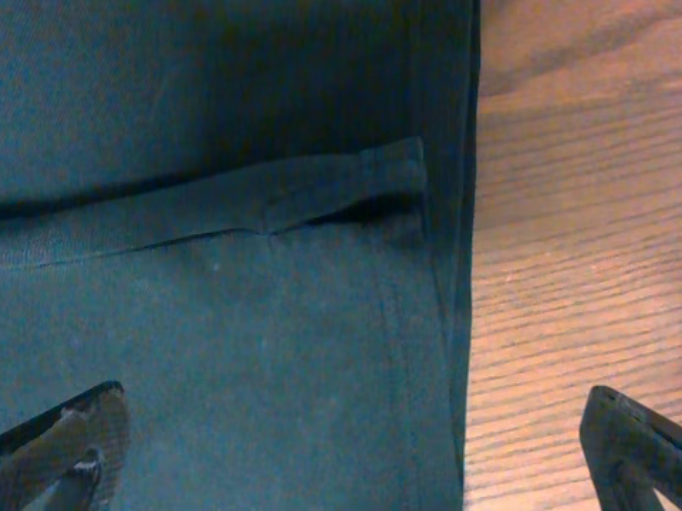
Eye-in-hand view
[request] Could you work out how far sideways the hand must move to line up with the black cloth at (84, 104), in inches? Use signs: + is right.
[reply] -3.2
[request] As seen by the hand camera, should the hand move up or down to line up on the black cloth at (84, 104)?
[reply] up
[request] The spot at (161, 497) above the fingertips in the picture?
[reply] no
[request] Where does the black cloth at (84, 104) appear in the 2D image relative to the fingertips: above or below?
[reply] above
